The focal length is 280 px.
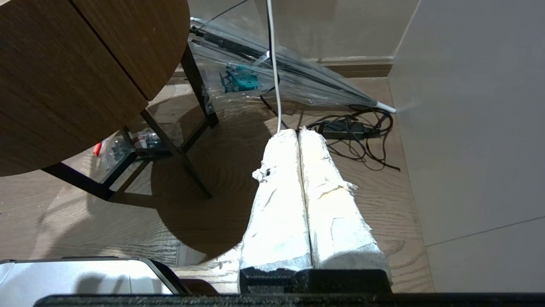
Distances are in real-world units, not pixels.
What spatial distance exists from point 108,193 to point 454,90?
0.84 m

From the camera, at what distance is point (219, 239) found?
27.22 inches

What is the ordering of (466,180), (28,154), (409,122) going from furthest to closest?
(409,122) → (466,180) → (28,154)

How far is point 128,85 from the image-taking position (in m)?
0.29

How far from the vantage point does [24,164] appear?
0.919 feet

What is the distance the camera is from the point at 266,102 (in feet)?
2.72

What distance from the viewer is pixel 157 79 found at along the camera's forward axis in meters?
0.33

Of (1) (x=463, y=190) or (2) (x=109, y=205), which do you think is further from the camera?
(2) (x=109, y=205)

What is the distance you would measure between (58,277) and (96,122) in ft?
0.91

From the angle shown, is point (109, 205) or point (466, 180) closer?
point (466, 180)

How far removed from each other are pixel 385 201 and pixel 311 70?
1.314ft

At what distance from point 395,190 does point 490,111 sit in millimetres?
333

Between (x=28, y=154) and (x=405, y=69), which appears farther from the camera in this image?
(x=405, y=69)

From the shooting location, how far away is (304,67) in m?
0.74

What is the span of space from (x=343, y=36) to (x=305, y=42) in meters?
0.10

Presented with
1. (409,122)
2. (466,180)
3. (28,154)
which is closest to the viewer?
(28,154)

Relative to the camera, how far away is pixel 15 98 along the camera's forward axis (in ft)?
0.73

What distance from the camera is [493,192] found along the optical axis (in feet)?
1.40

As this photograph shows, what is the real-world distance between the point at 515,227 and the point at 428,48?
0.41 metres

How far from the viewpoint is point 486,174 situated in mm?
439

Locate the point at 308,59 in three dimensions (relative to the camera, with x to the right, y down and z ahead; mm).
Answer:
(110, -290, 820)

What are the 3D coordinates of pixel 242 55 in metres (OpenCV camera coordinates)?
(-0.076, -0.260, 0.708)

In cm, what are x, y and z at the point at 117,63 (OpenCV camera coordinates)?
(-15.3, -9.2, 27.1)
